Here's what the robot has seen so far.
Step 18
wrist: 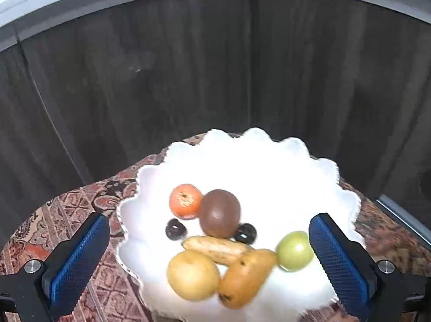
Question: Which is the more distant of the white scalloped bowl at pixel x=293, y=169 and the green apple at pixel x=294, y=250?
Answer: It would be the white scalloped bowl.

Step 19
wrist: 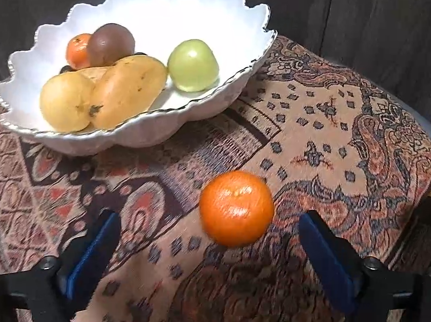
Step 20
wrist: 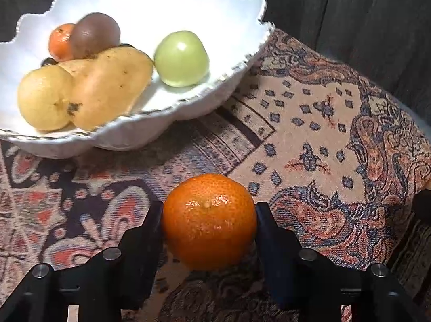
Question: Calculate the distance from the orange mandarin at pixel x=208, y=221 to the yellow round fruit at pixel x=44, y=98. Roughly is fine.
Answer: Estimated: 146 mm.

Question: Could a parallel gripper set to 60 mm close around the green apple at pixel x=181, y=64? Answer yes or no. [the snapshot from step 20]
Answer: Yes.

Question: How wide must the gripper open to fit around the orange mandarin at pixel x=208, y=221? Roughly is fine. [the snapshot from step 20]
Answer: About 42 mm, judging by the image.

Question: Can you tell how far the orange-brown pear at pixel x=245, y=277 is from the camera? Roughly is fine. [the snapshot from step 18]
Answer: Somewhere near 216 mm.

